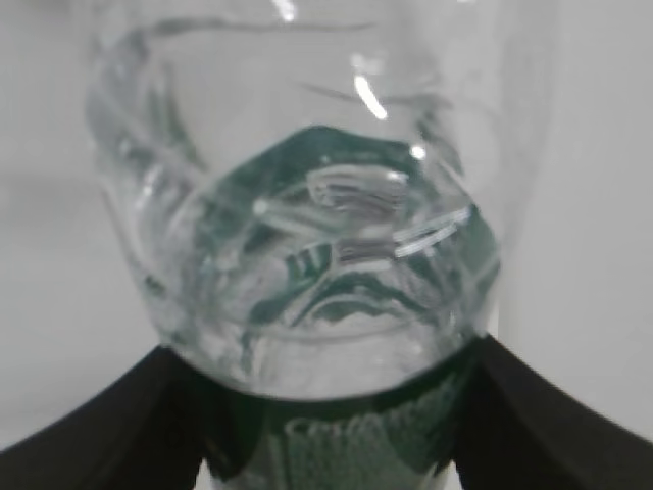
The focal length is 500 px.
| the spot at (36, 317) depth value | 20.0 centimetres. |
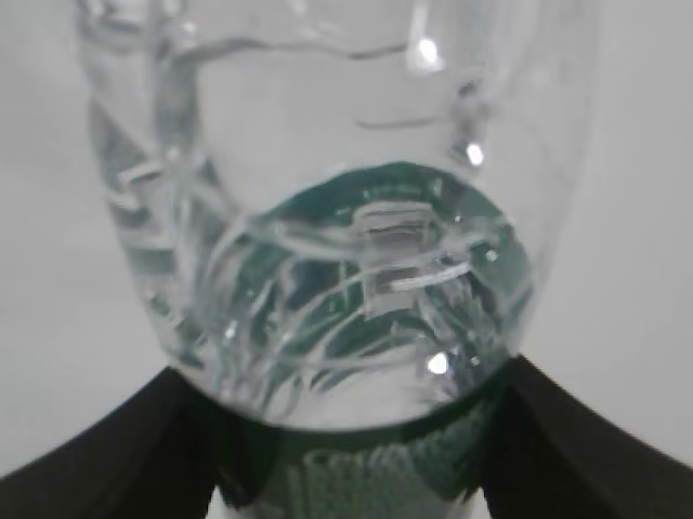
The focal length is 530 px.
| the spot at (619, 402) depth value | 35.5 centimetres. |
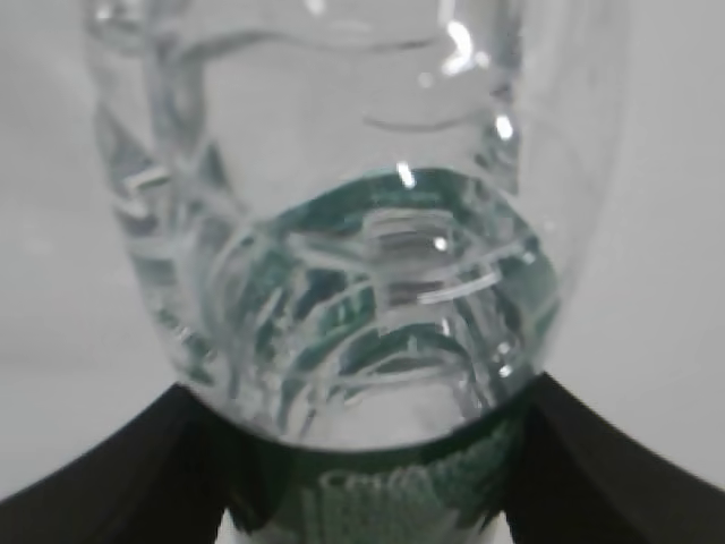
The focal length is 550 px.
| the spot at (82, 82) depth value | 21.0 centimetres. |
